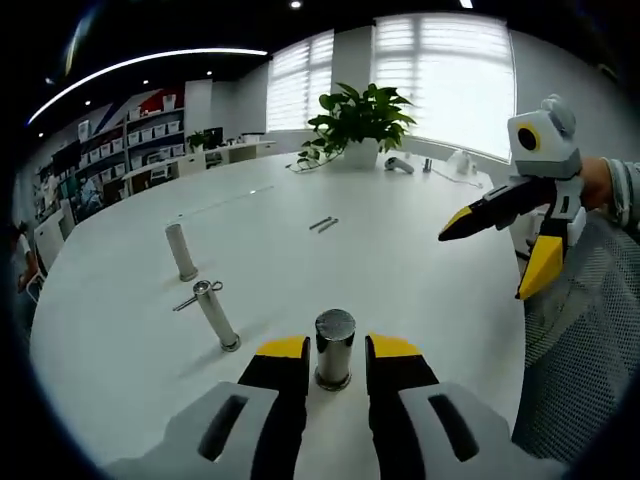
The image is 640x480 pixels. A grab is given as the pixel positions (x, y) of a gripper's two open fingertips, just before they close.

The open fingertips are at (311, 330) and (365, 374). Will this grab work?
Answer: Yes

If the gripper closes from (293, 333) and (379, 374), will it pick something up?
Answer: Yes

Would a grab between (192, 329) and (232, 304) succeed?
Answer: Yes

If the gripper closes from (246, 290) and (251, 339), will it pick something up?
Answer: No

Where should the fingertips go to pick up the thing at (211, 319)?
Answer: [[198, 347], [228, 292]]

